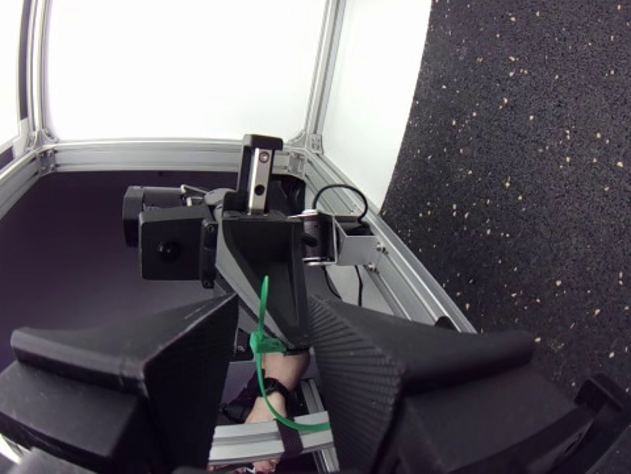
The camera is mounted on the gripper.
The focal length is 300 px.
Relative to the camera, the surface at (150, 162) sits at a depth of 64 centimetres.
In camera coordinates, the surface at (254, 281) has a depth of 14 centimetres.
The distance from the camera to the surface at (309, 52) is 66 centimetres.
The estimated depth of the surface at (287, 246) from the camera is 18 centimetres.
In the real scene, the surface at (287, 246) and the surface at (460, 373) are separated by 14 centimetres, point to point.
